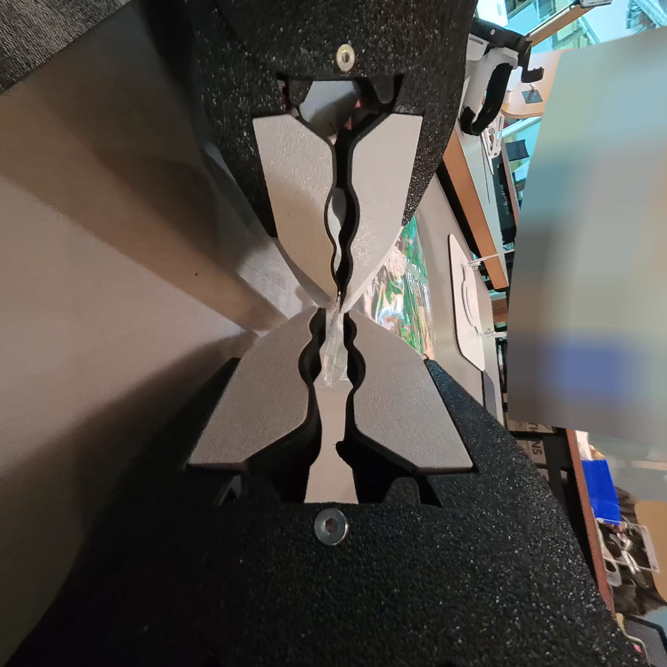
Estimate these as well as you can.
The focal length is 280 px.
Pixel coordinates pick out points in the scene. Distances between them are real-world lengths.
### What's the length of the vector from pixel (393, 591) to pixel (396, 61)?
approximately 13.5 centimetres

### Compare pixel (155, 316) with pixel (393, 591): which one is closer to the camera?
pixel (393, 591)

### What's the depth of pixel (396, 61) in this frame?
approximately 9.0 centimetres

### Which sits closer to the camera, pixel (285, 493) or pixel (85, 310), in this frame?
pixel (85, 310)

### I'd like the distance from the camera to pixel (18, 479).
approximately 7.4 centimetres

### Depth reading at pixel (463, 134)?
approximately 51.3 centimetres

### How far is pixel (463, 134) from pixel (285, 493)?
approximately 63.7 centimetres

